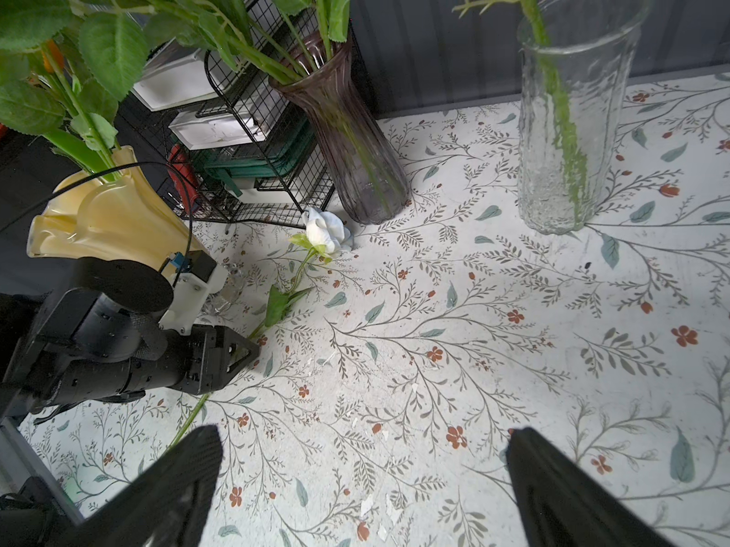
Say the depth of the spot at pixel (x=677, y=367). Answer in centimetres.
It's about 24.9 centimetres away.
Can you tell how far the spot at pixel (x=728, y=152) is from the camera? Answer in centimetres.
Maybe 31.0 centimetres.
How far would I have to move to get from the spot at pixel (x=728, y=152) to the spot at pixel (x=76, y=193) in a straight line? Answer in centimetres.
That's roughly 72.2 centimetres.
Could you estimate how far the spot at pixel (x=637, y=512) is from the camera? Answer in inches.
The spot at pixel (x=637, y=512) sits about 8.7 inches away.
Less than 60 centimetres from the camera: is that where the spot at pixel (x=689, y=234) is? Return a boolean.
true
